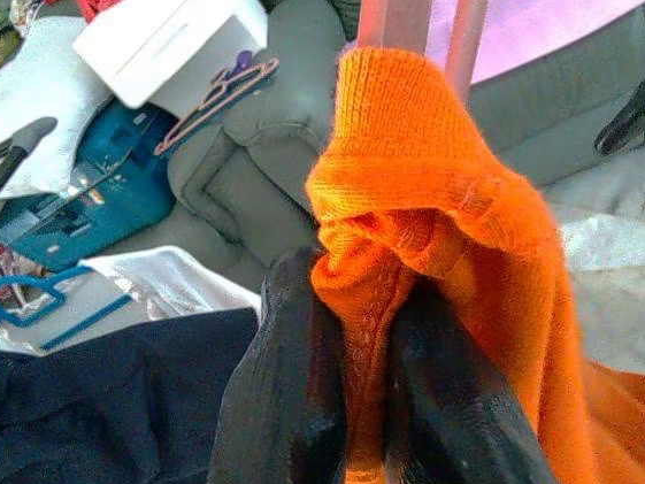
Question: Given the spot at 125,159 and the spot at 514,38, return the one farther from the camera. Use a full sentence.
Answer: Depth comparison of the spot at 125,159 and the spot at 514,38: the farther is the spot at 125,159.

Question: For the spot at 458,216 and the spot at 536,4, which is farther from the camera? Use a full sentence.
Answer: Between the spot at 458,216 and the spot at 536,4, the object deeper in the scene is the spot at 536,4.

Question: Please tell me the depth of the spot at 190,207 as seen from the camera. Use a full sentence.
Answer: From the viewpoint of this photo, the spot at 190,207 is 117.0 centimetres away.

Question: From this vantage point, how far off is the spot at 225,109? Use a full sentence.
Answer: The distance between the lens and the spot at 225,109 is 103.9 centimetres.

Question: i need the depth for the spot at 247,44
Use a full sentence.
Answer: From the lens, the spot at 247,44 is about 113.4 centimetres away.

